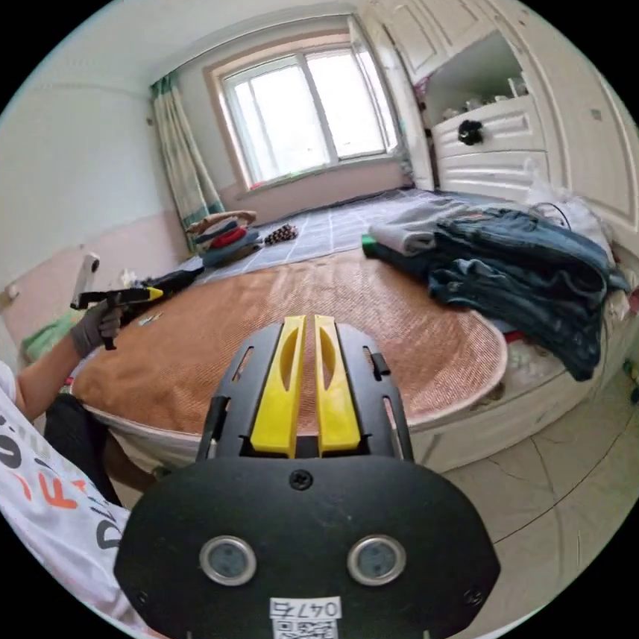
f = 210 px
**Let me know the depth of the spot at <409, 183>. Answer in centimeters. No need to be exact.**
From where the picture was taken, the spot at <409, 183> is about 259 cm away.

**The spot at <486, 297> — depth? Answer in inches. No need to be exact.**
Measured from the camera, the spot at <486, 297> is 18 in away.

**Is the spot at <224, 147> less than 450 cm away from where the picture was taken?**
Yep

